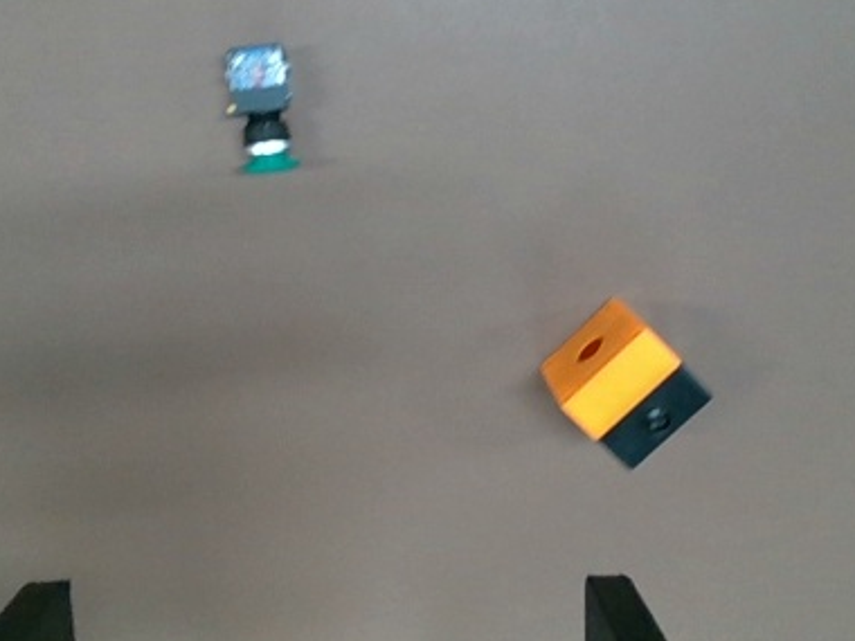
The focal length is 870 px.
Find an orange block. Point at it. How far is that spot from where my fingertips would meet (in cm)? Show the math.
Where the fingertips would meet: at (330, 592), depth ≈ 16.4 cm
Orange block: at (615, 360), depth ≈ 53.5 cm
Ahead = object depth - fingertip depth = 53.5 - 16.4 = 37.1 cm
Right of the fingertips ≈ 15.0 cm
Down from the fingertips ≈ -0.7 cm
Straight-line distance = √(ahead² + right² + down²) = √(37.1² + 15.0² + (-0.7)²) = 40.0 cm
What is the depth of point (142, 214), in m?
0.577
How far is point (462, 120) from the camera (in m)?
0.565
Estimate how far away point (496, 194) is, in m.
0.577
